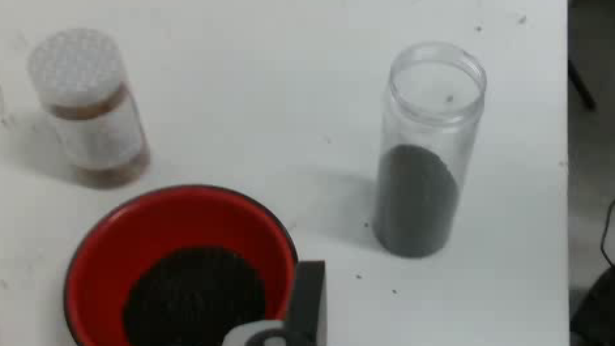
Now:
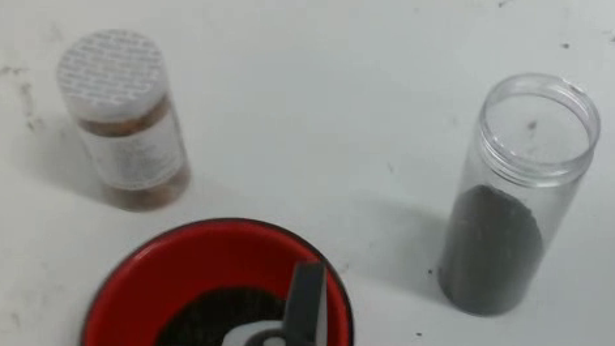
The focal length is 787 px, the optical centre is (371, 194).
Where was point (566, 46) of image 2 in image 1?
[479, 29]
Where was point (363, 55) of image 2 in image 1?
[300, 45]
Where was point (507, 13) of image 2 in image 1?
[425, 3]
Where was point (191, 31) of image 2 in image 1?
[144, 32]
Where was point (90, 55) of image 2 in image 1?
[57, 51]
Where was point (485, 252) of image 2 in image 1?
[406, 198]
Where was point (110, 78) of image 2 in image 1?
[75, 70]
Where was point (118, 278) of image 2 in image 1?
[93, 239]
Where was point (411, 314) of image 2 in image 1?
[351, 261]
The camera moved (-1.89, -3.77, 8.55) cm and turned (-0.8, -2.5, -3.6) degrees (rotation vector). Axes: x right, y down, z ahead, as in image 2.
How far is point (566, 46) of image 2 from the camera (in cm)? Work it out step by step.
Same point in image 1: (479, 29)
Lens distortion: small
With the camera's turn undone = (479, 29) rotated by (0.8, 2.5, 3.6) degrees = (525, 25)
Disparity in x = 525 - 566 = -41 px
Pixels from centre = 525 - 371 = 154 px
Depth = (focal length * move right - pixels from centre * move ahead) / disparity = (787 * (-1.89) - 154 * 8.55) / (-41) = (-1487.43 - 1316.7) / (-41) = -2804.13 / (-41) = 68.4 cm
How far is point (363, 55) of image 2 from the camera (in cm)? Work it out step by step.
Same point in image 1: (300, 45)
Lens distortion: small
With the camera's turn undone = (300, 45) rotated by (0.8, 2.5, 3.6) degrees = (344, 31)
Disparity in y = 31 - 55 = -24 px
Pixels from centre = 31 - 194 = -163 px
Depth = (focal length * move down - pixels from centre * move ahead) / disparity = (787 * (-3.77) - (-163) * 8.55) / (-24) = (-2966.99 - (-1393.65)) / (-24) = -1573.34 / (-24) = 65.6 cm
